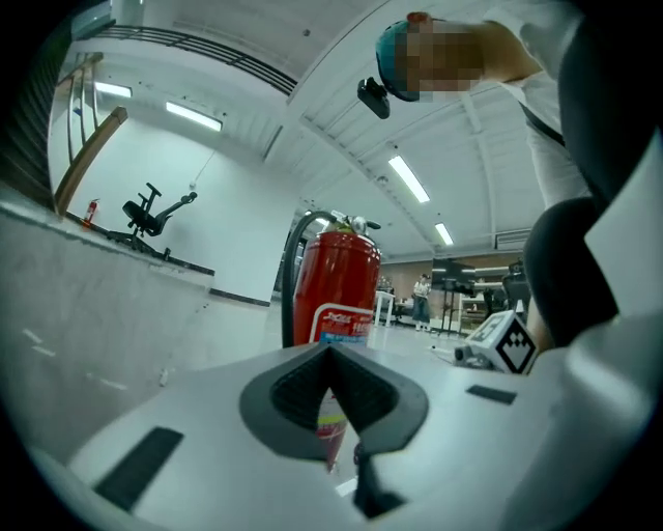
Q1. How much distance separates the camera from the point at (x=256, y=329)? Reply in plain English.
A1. 1.06 m, roughly.

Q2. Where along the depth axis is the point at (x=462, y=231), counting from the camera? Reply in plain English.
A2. Somewhere near 3.65 m.

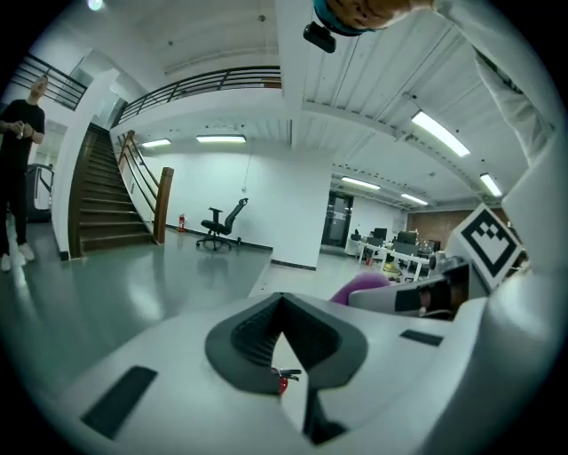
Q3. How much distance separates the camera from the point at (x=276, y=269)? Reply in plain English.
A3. 2.62 m, roughly.

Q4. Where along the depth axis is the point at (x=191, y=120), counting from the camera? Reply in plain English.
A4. Somewhere near 1.93 m.

